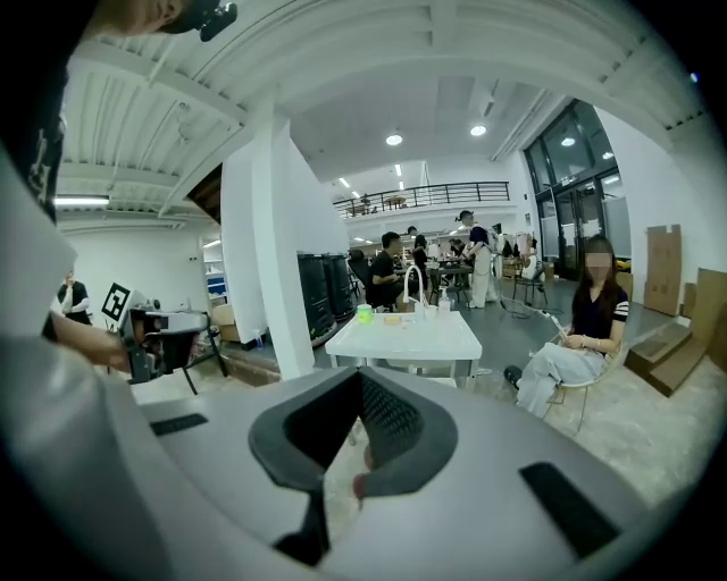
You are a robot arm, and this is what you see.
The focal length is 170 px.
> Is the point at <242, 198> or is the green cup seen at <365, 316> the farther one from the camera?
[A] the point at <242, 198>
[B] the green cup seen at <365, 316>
[A] the point at <242, 198>
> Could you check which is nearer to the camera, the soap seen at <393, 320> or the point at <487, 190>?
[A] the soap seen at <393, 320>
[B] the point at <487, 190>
[A] the soap seen at <393, 320>
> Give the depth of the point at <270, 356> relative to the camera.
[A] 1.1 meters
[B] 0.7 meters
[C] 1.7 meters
[C] 1.7 meters
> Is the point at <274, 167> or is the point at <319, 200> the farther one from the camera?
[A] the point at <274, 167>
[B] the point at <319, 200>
[B] the point at <319, 200>
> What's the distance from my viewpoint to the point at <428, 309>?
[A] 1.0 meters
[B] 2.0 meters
[A] 1.0 meters
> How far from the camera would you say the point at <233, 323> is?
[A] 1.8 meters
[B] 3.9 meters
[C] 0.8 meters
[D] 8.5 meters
[A] 1.8 meters
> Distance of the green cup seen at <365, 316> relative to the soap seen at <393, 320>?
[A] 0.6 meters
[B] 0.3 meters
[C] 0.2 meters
[C] 0.2 meters
